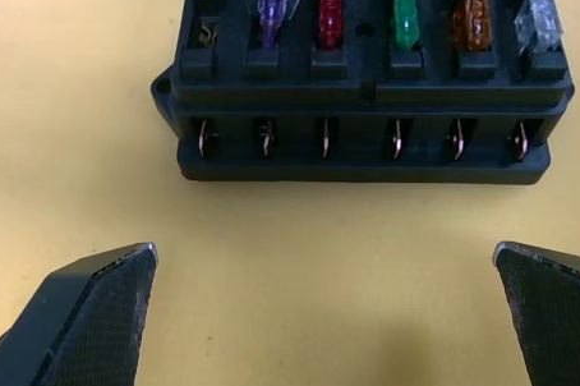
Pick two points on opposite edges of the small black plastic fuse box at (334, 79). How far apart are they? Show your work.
True span ~ 10.1 cm
Edge pixels: (156, 79), (571, 79)
Apparent span = 571 - 156 = 415 px
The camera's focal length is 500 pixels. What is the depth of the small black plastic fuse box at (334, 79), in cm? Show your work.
Distance = focal length * true span / apparent span = 500 * 10.1 / 415 = 12.2 cm
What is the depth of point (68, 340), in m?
0.064
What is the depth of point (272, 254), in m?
0.125
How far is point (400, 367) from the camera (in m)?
0.111
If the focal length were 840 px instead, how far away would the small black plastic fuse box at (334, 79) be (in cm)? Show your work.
Distance = focal length * true span / apparent span = 840 * 10.1 / 415 = 20.4 cm
